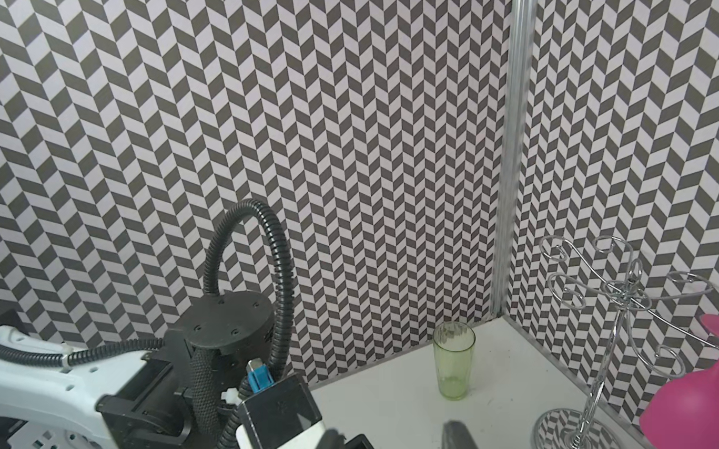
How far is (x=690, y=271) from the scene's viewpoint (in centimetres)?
47.3

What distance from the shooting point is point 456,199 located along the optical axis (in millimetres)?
767

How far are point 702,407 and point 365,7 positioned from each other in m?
0.679

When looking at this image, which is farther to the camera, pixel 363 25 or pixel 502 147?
pixel 502 147

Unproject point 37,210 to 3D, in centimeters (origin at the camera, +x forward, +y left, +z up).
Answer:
(53.2, 47.2, 1.8)

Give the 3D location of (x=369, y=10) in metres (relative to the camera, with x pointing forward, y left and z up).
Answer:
(0.582, -0.019, 0.320)

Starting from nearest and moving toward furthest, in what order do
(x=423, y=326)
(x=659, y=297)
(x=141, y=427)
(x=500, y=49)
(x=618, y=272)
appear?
1. (x=141, y=427)
2. (x=659, y=297)
3. (x=618, y=272)
4. (x=500, y=49)
5. (x=423, y=326)

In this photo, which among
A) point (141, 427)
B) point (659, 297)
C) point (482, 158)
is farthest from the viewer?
point (482, 158)

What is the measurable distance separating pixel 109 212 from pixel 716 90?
84.3 centimetres

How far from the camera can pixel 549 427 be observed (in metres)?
0.634

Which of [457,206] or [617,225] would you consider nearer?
[617,225]

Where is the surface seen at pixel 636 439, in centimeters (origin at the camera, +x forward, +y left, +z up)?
(59.8, -49.6, -36.0)

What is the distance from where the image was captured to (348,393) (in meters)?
0.757

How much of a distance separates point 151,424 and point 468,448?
26.6cm

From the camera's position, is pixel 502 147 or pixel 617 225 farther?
pixel 502 147

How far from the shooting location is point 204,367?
216 millimetres

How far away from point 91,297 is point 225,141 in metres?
0.333

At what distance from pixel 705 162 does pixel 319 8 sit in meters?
0.564

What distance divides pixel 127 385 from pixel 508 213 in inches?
29.69

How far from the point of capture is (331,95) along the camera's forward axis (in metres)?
0.607

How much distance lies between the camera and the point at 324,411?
71.8 cm

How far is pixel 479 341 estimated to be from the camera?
2.840 feet

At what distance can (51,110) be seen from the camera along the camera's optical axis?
0.500 metres
